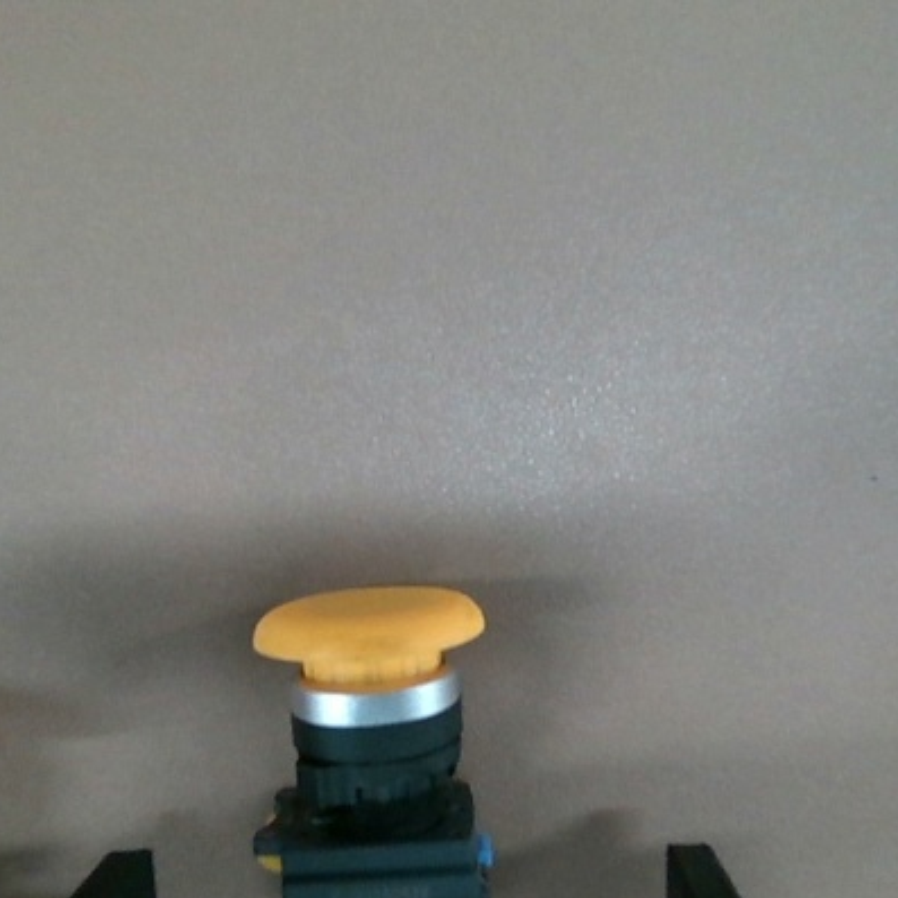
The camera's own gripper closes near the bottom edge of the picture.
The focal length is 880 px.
Prompt: What horizontal-and-vertical displacement aligns the gripper with the button at pixel (367, 657)? No need to be exact. Tell me briefly.
Response: I'd say 1 centimeter to the left and 4 centimeters up.

Prompt: How far into the scene is the button at pixel (367, 657), counting from the camera? No need to be exact. Tell me briefly.
Response: Close to 15 centimeters.

